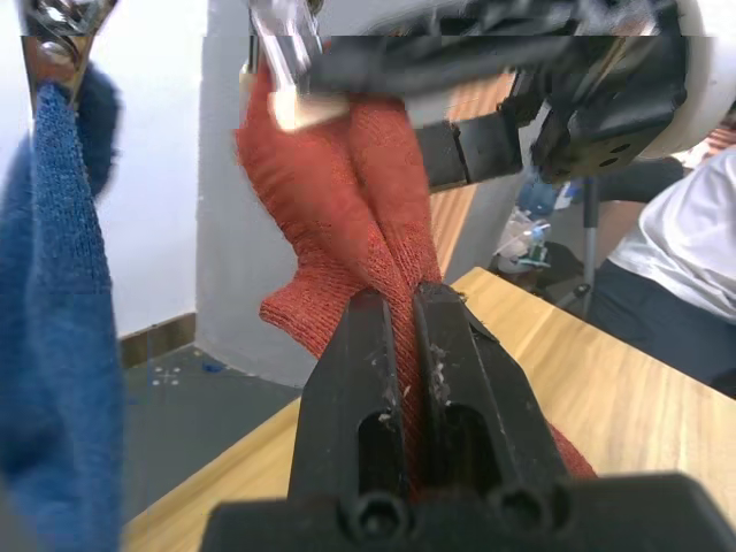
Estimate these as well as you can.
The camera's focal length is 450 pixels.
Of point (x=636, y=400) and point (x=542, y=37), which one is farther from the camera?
Point (x=636, y=400)
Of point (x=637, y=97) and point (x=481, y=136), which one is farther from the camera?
Point (x=481, y=136)
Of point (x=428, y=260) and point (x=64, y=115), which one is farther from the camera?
Point (x=64, y=115)
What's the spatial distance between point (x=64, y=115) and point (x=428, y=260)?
11.2 centimetres
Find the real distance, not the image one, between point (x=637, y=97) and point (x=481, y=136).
4.8 centimetres
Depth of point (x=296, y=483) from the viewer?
5.8 centimetres
